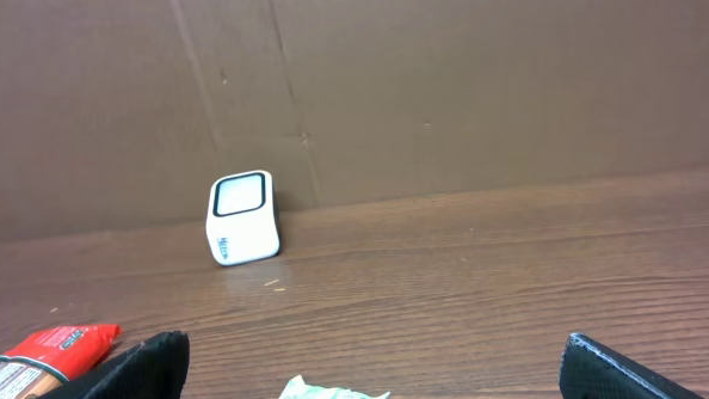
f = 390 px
**Estimate how far the red-topped packet sits to the left or right of the gripper tips. Use cm.**
Looks like 29.2 cm to the left.

**Looking down the gripper's axis, how far ahead of the tips is the red-topped packet? Use cm.**
Around 19.7 cm forward.

